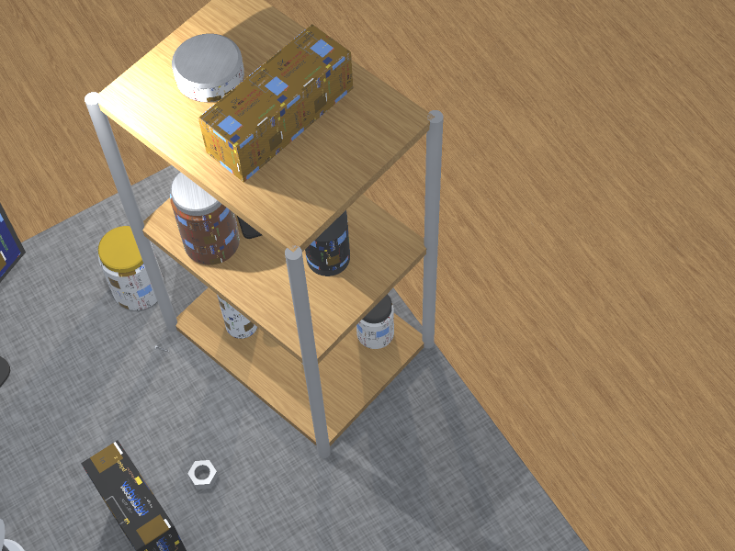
1. I need to know which of the nut @ 197,468 and the jar @ 203,222 is farther from the camera.
The nut sits farther back.
2. How far away does the surface at 240,379 sit from the point where this was shot, in feet?
Approximately 6.6 ft.
3. Depth comparison between the surface at 128,81 and the surface at 717,297: which is farther?
The surface at 717,297 is the more distant one.
4. Please tell me whether the surface at 312,250 or the surface at 246,354 is farther from the camera.
The surface at 246,354 lies farther out.
5. How far from the camera would you say the surface at 343,420 is, in feet?
6.5 ft, roughly.
